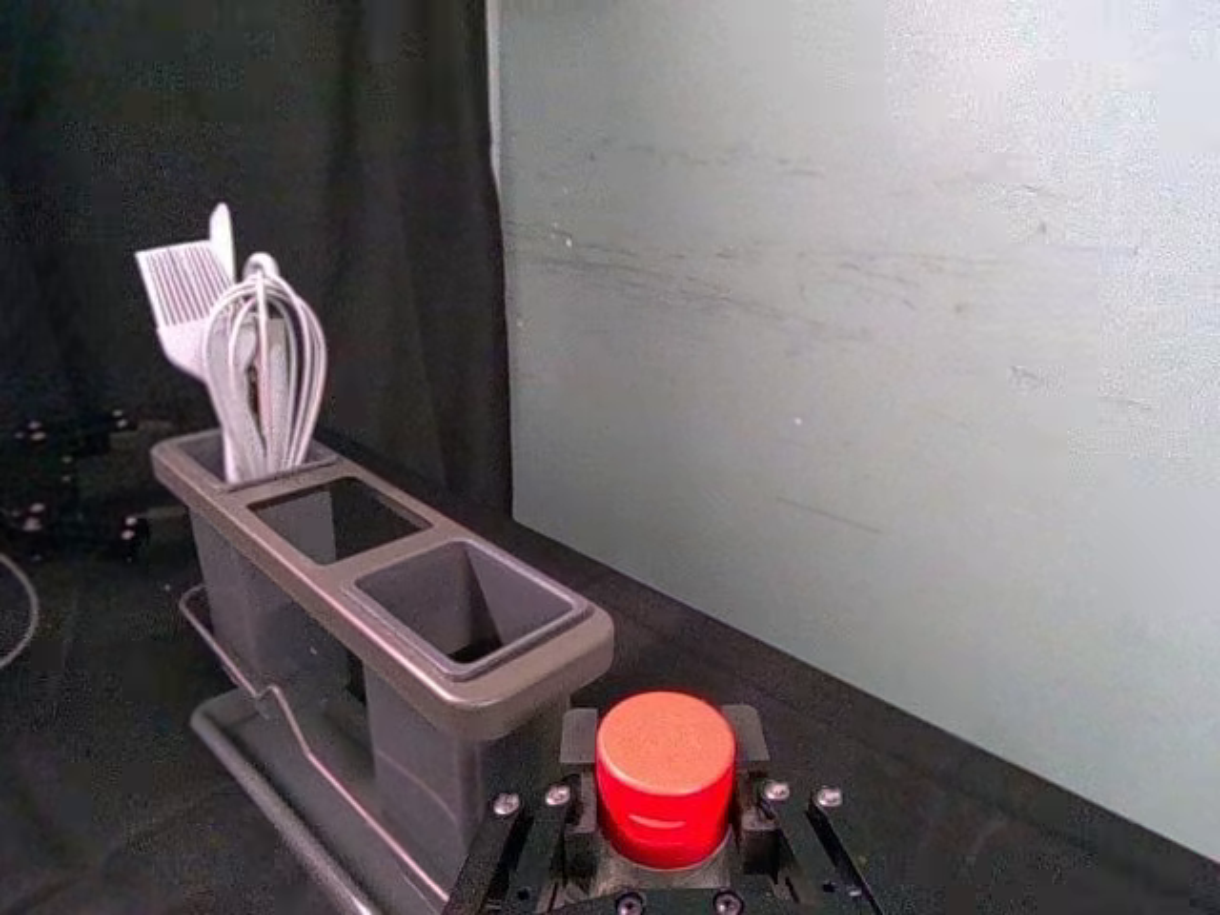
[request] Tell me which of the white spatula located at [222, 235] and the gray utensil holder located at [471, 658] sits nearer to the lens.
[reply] gray utensil holder
